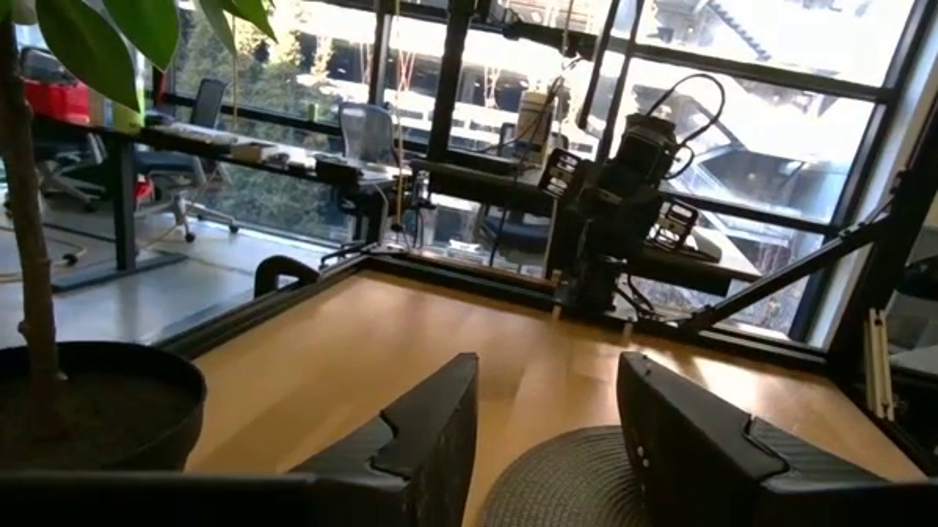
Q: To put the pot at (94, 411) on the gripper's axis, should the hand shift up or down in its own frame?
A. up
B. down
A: B. down
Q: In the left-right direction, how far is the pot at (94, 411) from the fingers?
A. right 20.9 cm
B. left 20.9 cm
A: B. left 20.9 cm
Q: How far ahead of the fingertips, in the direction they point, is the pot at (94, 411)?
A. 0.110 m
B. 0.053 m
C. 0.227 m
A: A. 0.110 m
